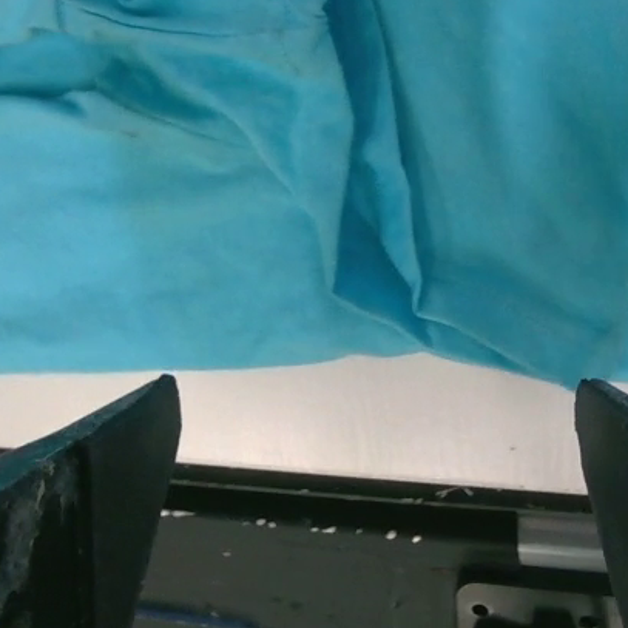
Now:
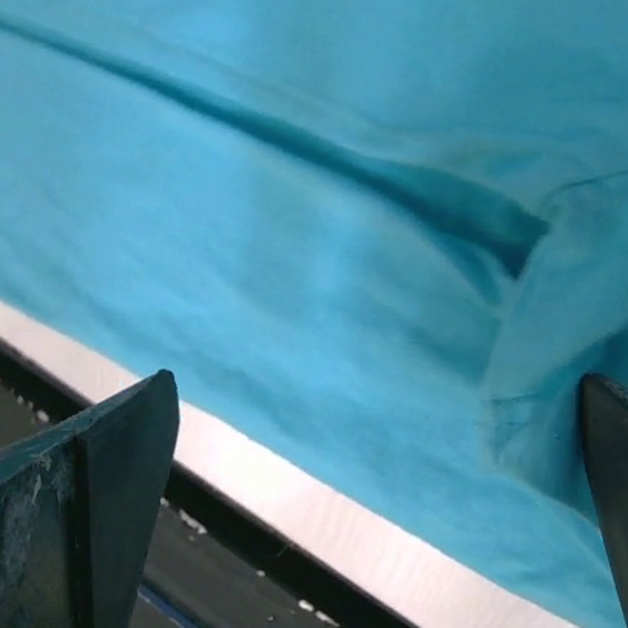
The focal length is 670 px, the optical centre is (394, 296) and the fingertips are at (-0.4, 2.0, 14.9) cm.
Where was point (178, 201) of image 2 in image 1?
out of view
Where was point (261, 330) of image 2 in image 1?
out of view
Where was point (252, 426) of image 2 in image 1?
[20, 356]
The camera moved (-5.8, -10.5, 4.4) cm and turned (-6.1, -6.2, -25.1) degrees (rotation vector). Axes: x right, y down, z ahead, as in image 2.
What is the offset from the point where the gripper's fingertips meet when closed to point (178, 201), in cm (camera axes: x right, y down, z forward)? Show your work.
Match in image 1: out of view, so can't triangulate
Estimated depth ≈ 21.0 cm
Right of the camera = (x - centre x) * depth / focal length = (178 - 394) * 21.0 / 670 = -6.8 cm
Down from the camera = (y - centre y) * depth / focal length = (201 - 296) * 21.0 / 670 = -3.0 cm
From the fingertips = (right, down, depth) - fingertips = (-6.8, -3.0, 21.0) - (-0.4, 2.0, 14.9) = (-6.4, -5.0, 6.1) cm
If I closed now, would that point be between the fingertips? no
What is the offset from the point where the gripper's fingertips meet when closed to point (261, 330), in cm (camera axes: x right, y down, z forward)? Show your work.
Match in image 1: out of view, so can't triangulate
Estimated depth ≈ 21.3 cm
Right of the camera = (x - centre x) * depth / focal length = (261 - 394) * 21.3 / 670 = -4.2 cm
Down from the camera = (y - centre y) * depth / focal length = (330 - 296) * 21.3 / 670 = 1.1 cm
From the fingertips = (right, down, depth) - fingertips = (-4.2, 1.1, 21.3) - (-0.4, 2.0, 14.9) = (-3.8, -0.9, 6.4) cm
If I closed now, would that point be between the fingertips? no
